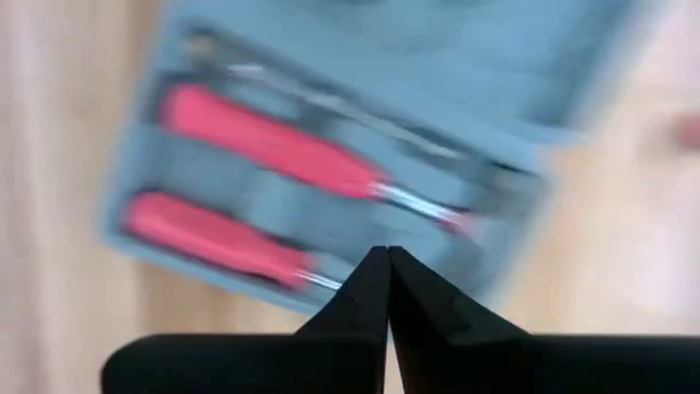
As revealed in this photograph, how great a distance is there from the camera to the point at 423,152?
0.19 meters

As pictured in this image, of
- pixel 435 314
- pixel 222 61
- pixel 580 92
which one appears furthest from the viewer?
pixel 580 92

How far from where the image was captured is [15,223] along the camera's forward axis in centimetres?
18.1

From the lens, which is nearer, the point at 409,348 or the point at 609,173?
the point at 409,348

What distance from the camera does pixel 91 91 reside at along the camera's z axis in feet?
0.56

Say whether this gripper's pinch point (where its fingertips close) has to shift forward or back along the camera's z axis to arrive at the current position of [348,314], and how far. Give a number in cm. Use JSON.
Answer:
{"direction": "back", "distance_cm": 4.5}

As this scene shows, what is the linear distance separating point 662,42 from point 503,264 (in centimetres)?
15.2

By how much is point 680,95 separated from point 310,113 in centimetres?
21.4

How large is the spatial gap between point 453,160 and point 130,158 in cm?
17.0

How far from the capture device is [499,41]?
7.37 inches

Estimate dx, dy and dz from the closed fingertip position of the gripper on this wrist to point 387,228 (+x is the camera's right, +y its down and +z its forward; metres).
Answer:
(0.009, -0.002, 0.089)

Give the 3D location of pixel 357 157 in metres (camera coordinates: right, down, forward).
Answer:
(0.003, -0.021, 0.184)

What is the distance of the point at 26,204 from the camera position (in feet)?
0.59

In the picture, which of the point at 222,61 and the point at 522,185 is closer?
the point at 222,61

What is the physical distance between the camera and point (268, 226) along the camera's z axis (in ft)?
0.62

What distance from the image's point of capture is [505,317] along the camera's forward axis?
0.732 ft

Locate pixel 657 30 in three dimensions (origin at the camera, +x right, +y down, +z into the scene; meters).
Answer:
(0.169, -0.093, 0.195)

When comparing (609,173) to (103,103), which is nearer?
(103,103)

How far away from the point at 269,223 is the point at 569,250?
18.1 cm

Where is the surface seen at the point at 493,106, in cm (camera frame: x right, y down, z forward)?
(7.8, -5.0, 19.4)

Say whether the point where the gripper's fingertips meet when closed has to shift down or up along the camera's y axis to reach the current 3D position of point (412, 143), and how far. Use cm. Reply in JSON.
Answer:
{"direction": "up", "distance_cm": 4.7}

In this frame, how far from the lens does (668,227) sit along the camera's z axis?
0.727 feet

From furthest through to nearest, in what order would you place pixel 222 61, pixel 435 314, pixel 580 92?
pixel 580 92, pixel 222 61, pixel 435 314

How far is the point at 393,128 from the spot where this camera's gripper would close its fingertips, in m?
0.09

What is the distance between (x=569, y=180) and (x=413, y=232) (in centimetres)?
9.8

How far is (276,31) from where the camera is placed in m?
0.17

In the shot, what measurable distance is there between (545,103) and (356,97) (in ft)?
0.35
